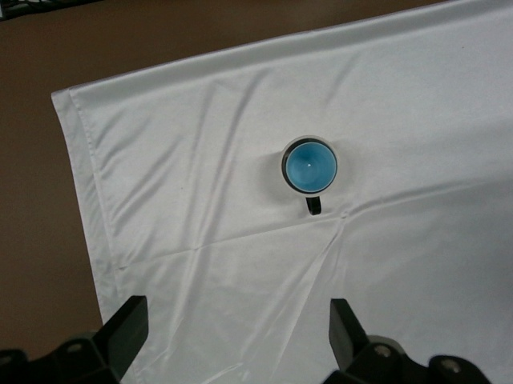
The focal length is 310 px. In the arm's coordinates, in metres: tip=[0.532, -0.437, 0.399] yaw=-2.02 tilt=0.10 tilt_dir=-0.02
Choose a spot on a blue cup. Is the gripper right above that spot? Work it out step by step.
Blue cup: pixel (309, 159)
Where the gripper would land: (263, 230)
Offset right in the image ≈ 0.076 m
Offset up in the image ≈ 0.117 m
Image right, in the arm's axes = (cos(yaw), sin(yaw)) = (cos(-2.02), sin(-2.02)) = (-0.434, -0.901)
Image up, in the arm's axes = (-sin(yaw), cos(yaw)) = (0.901, -0.434)
Move = offset right * image right + offset up * image up = 0.076 * (-0.434, -0.901) + 0.117 * (0.901, -0.434) = (0.072, -0.119) m
Goal = tip + move = (0.532, -0.437) + (0.072, -0.119) = (0.604, -0.556) m
Length of the move = sqrt(0.072^2 + (-0.119)^2) = 0.139 m
Lined up (within 0.02 m)? 0.139 >= 0.02, so no
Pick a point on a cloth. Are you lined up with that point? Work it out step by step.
Cloth: pixel (196, 227)
Where the gripper would land: (263, 230)
Offset right in the image ≈ -0.122 m
Offset up in the image ≈ 0.005 m
Image right, in the arm's axes = (cos(yaw), sin(yaw)) = (cos(-2.02), sin(-2.02)) = (-0.434, -0.901)
Image up, in the arm's axes = (-sin(yaw), cos(yaw)) = (0.901, -0.434)
Move = offset right * image right + offset up * image up = -0.122 * (-0.434, -0.901) + 0.005 * (0.901, -0.434) = (0.057, 0.108) m
Goal = tip + move = (0.532, -0.437) + (0.057, 0.108) = (0.589, -0.329) m
Length of the move = sqrt(0.057^2 + 0.108^2) = 0.122 m
Lined up (within 0.02 m)? 0.122 >= 0.02, so no
